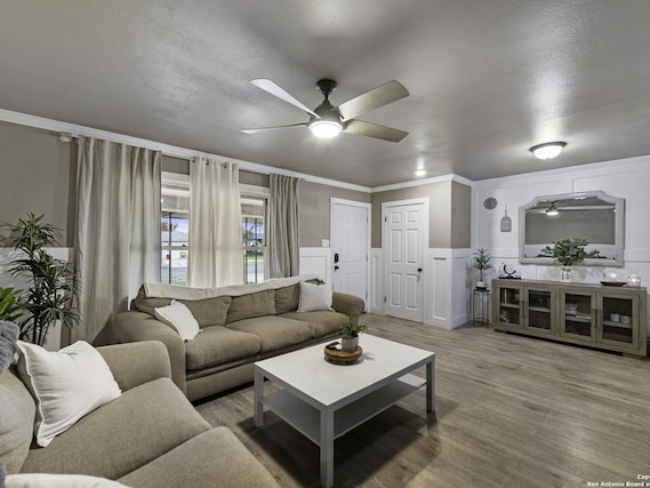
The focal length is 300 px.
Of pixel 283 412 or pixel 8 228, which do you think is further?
pixel 8 228

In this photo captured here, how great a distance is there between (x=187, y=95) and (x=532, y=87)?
2.45m

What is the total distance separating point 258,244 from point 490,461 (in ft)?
11.0

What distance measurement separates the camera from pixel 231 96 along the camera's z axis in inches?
86.6

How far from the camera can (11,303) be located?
217cm

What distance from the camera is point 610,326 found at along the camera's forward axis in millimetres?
3708

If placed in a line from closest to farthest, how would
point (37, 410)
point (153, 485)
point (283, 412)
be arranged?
1. point (153, 485)
2. point (37, 410)
3. point (283, 412)

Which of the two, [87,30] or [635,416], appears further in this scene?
[635,416]

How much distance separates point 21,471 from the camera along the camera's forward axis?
3.44ft

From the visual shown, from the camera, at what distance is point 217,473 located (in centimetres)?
104

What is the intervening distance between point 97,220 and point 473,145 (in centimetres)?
396

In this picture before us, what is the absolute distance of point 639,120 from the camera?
2649 mm

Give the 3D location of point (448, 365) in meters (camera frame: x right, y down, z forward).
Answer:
(1.33, 1.31, 3.26)

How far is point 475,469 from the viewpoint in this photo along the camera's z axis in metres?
1.75

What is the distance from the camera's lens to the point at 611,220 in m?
3.99

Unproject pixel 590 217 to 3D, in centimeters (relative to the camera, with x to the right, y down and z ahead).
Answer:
(359, -36, 413)

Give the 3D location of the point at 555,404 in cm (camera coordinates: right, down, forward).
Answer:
(189, 131, 249)

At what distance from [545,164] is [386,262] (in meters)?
2.75

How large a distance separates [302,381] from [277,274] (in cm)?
237

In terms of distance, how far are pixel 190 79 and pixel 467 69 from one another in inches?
70.7

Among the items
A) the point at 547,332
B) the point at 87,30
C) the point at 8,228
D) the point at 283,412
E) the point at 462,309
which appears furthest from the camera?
the point at 462,309

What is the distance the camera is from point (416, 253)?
5146 millimetres

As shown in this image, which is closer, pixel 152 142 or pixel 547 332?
pixel 152 142
